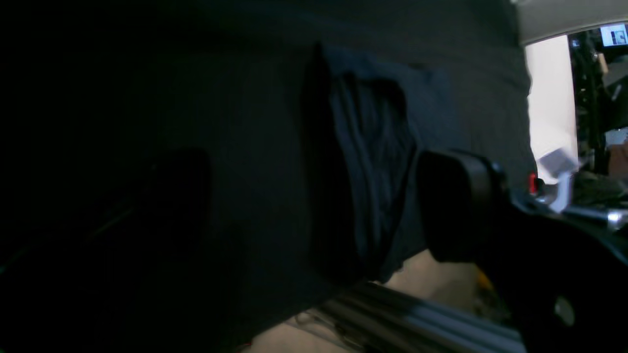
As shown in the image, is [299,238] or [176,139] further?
[299,238]

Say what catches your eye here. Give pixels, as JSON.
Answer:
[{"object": "shirt", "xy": [373, 161]}]

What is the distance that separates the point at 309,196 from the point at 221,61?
0.374ft

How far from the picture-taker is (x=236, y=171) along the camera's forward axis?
0.178m

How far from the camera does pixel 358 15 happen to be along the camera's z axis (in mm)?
261

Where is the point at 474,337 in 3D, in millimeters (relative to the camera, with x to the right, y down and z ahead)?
(174, 177, 295)

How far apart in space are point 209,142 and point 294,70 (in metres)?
0.090

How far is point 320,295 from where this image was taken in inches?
8.54

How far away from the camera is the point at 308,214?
0.693 ft

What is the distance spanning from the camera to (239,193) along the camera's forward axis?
0.178 m

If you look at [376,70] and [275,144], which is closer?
[275,144]

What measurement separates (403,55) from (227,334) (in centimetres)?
32.1

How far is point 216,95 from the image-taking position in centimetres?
17.1

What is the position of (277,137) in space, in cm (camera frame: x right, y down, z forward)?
(-3.1, -3.1, 19.8)

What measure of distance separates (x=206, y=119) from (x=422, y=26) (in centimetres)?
30.8

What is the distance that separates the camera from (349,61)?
0.244 meters

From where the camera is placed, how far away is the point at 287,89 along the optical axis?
20.4 cm
